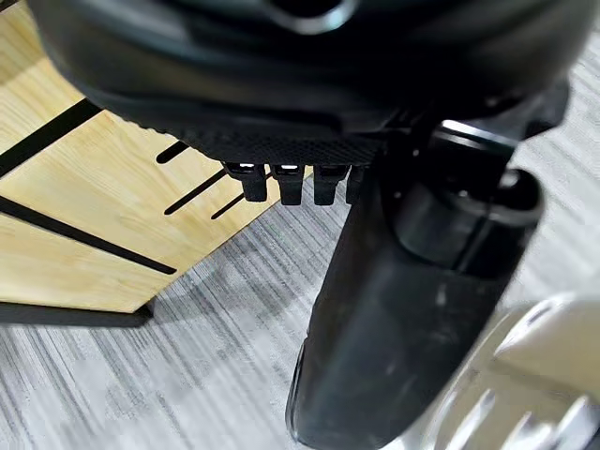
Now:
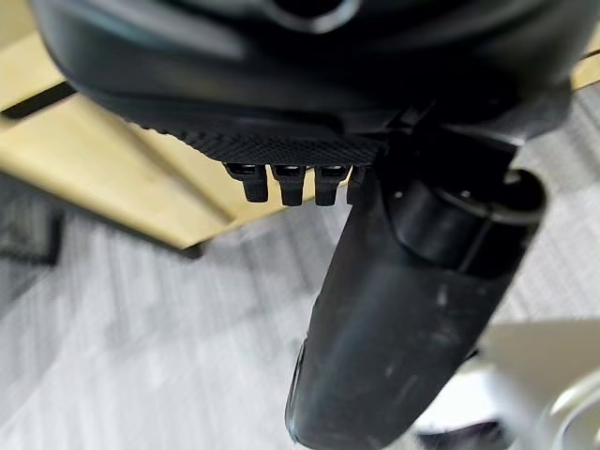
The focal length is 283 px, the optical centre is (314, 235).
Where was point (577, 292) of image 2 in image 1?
hidden
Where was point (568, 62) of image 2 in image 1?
on the gripper
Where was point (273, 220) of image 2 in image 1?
[215, 259]
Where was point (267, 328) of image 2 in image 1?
[243, 365]
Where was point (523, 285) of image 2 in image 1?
hidden
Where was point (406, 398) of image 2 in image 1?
on the gripper
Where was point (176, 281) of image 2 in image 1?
[128, 353]
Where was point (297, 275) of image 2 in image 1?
[257, 302]
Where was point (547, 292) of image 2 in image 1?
hidden
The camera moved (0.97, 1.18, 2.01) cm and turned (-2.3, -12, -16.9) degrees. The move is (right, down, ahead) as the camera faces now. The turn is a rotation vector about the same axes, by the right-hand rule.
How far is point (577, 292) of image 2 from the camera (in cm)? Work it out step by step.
In image 1: hidden, so can't triangulate
Depth ≈ 53.7 cm
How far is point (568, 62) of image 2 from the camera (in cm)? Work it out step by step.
In image 1: it moves with the camera, so can't triangulate
Depth ≈ 4.3 cm
